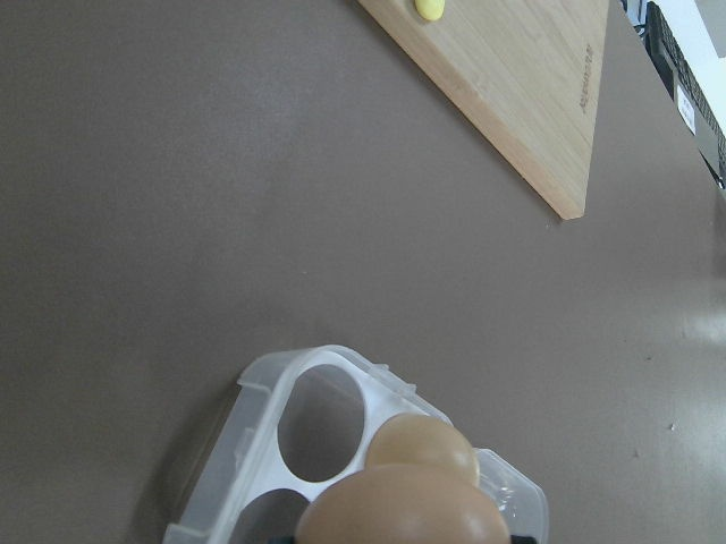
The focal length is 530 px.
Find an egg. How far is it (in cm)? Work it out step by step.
Position in the image: (412, 439)
Endpoints: (373, 437), (475, 454)
Apparent size = sqrt((475 - 373)**2 + (454 - 437)**2) = 103 px
Physical size ~ 4.0 cm
Distance = focal length * physical size / apparent size = 530 * 4.0 / 103 = 20.6 cm
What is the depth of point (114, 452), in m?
0.17
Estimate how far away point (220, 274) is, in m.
0.21
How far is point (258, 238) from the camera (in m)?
0.22
